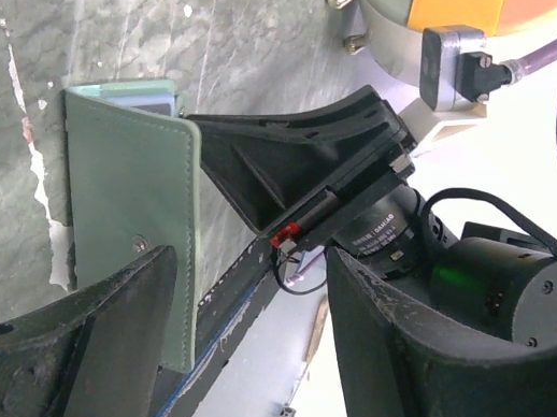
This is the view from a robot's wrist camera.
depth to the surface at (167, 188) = 16cm
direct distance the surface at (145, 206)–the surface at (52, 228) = 5cm
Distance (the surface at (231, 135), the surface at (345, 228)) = 8cm
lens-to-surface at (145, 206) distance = 17cm
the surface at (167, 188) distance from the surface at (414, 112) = 16cm
